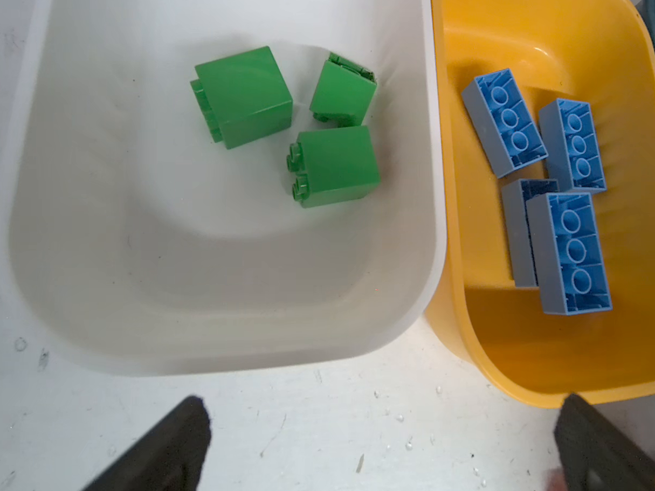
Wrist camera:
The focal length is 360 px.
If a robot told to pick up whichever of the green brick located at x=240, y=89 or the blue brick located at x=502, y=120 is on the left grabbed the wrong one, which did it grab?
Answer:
the blue brick
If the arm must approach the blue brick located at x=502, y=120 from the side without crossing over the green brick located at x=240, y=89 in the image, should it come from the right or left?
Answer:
right
